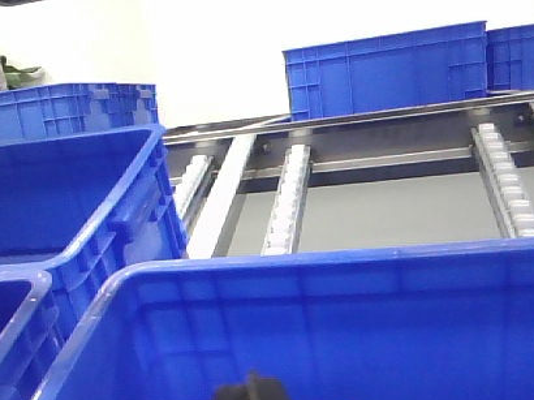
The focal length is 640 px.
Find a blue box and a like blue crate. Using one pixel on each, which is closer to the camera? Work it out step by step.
Blue box: pixel (429, 67), depth: about 139.8 cm
Like blue crate: pixel (78, 207), depth: about 85.2 cm
Depths: 85.2 < 139.8
Answer: like blue crate
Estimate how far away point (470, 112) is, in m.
1.053
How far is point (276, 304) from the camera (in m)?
0.478
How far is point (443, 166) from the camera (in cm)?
106.6
